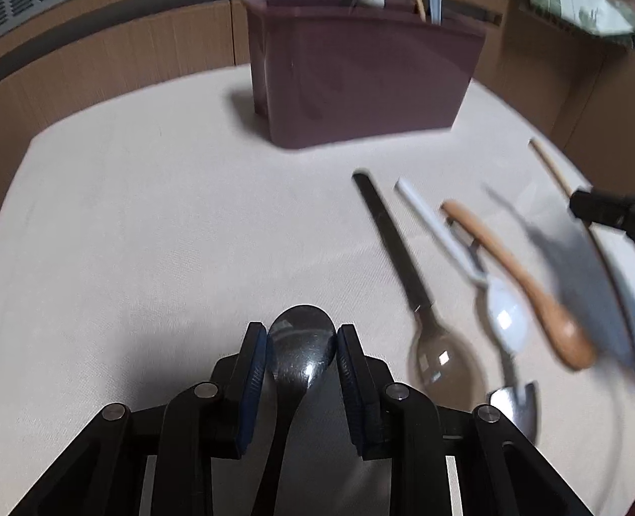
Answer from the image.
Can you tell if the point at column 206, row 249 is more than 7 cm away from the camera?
Yes

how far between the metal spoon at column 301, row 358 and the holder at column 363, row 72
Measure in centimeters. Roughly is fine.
About 18 cm, straight-line.

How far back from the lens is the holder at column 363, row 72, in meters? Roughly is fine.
0.18 m from the camera.

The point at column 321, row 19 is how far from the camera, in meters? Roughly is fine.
I'd say 0.14 m.

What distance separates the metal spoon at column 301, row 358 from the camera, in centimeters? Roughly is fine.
That's 12 cm.

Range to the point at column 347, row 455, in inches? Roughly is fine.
Depth: 4 in.

